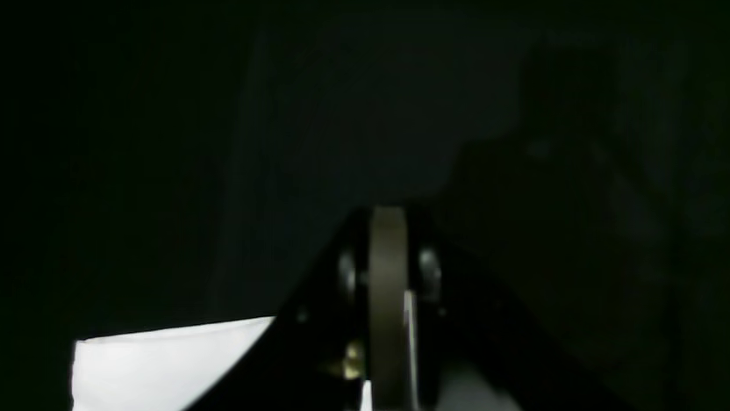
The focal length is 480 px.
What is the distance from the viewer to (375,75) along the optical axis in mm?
254

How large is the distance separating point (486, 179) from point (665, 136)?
0.290ft

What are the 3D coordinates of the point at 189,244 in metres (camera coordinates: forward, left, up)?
(0.251, 0.089, -0.021)

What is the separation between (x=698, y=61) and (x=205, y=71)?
0.819ft

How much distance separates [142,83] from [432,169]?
0.532ft

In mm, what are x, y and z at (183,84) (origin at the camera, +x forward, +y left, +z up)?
(268, 95, 63)

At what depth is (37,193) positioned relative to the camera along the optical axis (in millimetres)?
269

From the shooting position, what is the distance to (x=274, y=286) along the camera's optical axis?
24.0 centimetres

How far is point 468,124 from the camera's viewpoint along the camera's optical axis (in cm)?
24.2

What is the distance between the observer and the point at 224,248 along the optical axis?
0.814 feet

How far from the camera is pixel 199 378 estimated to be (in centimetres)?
23.7

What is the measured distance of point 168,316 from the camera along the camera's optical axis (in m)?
0.25

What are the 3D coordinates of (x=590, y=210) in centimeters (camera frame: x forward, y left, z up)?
(22.6, -10.9, -0.3)

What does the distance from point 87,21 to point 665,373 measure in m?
0.35

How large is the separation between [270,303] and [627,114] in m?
0.20

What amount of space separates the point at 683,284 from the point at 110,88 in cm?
30.8

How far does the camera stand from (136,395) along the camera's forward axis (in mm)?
240

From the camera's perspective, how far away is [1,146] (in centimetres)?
27.8
